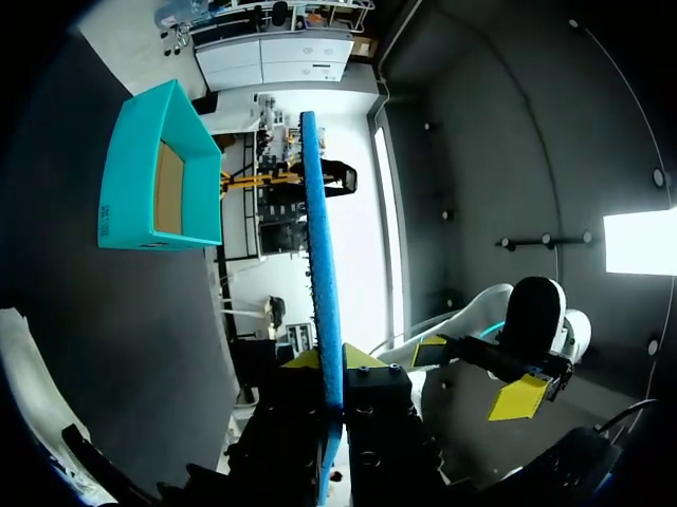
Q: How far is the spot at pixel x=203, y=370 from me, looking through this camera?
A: From the viewpoint of this photo, the spot at pixel x=203, y=370 is 56.9 cm away.
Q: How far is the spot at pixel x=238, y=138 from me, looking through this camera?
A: From the viewpoint of this photo, the spot at pixel x=238, y=138 is 282.2 cm away.
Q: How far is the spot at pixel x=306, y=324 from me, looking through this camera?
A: From the viewpoint of this photo, the spot at pixel x=306, y=324 is 307.4 cm away.
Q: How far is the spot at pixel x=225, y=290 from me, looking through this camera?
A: From the viewpoint of this photo, the spot at pixel x=225, y=290 is 291.5 cm away.
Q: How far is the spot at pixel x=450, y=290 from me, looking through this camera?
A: From the viewpoint of this photo, the spot at pixel x=450, y=290 is 306.0 cm away.
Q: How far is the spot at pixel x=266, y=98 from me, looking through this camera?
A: From the viewpoint of this photo, the spot at pixel x=266, y=98 is 245.1 cm away.
